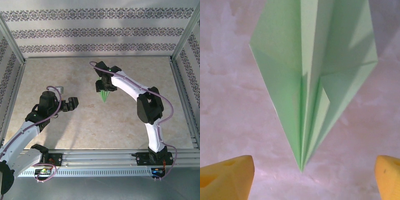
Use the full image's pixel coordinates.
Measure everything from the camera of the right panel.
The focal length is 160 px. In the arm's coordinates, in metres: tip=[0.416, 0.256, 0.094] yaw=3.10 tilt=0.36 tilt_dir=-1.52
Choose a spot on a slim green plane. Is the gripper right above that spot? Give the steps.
Slim green plane: at (313, 79)
Going straight down, the gripper lands at: (316, 129)
Error right in the picture ≈ -0.003 m
Error up in the picture ≈ 0.051 m
Picture right, in the arm's axes = (cos(yaw), sin(yaw)) = (cos(3.10), sin(3.10)) = (-0.999, 0.042)
Picture up, in the arm's axes = (-sin(yaw), cos(yaw)) = (-0.042, -0.999)
Move = error right × picture right + error up × picture up = -0.003 × (-0.999, 0.042) + 0.051 × (-0.042, -0.999) = (0.001, -0.051) m
Target = tip + move = (0.416, 0.256) + (0.001, -0.051) = (0.417, 0.205) m
Length of the move = √(0.001² + (-0.051)²) = 0.051 m
Lined up (within 0.02 m)? 0.051 ≥ 0.02, so no
